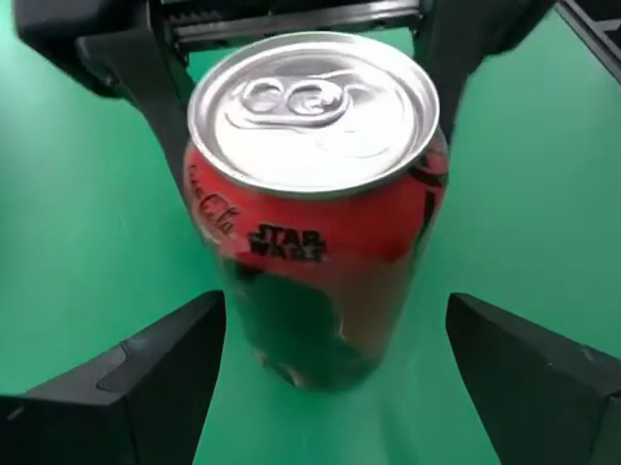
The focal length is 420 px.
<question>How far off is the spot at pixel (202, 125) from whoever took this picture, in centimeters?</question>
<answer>approx. 9.3 centimeters</answer>
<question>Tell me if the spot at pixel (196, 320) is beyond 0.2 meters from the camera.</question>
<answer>no</answer>
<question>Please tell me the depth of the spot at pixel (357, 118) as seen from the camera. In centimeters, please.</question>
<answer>approx. 9.2 centimeters</answer>
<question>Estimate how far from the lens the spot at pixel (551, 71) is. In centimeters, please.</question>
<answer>approx. 29.5 centimeters</answer>
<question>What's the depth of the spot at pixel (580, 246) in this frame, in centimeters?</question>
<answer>approx. 21.5 centimeters</answer>
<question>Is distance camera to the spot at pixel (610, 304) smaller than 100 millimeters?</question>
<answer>no</answer>
